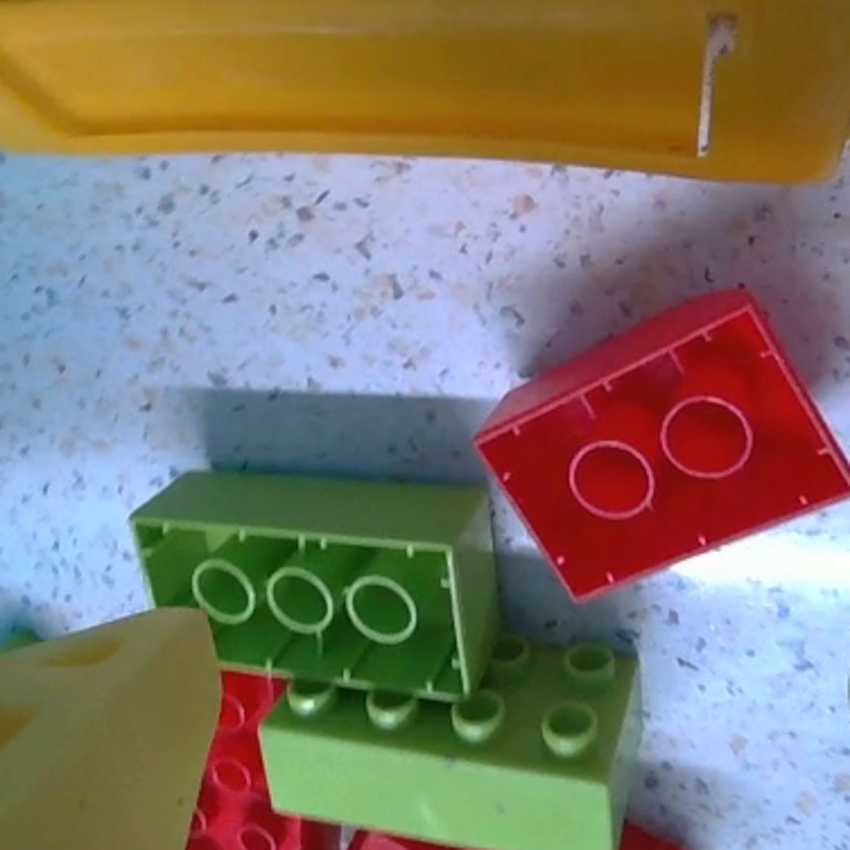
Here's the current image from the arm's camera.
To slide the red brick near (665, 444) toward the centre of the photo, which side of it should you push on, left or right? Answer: right
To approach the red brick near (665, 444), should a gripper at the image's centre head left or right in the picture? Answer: right
